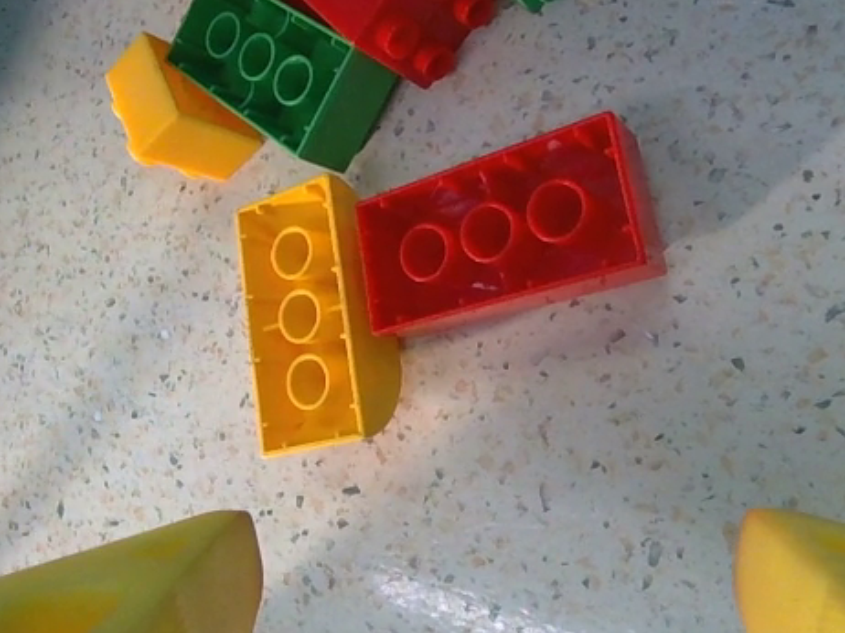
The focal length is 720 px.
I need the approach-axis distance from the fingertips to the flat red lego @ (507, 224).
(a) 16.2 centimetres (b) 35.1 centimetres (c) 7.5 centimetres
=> c
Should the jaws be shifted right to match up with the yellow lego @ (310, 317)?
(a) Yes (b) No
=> b
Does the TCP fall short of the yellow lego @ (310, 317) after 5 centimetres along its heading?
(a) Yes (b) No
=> a
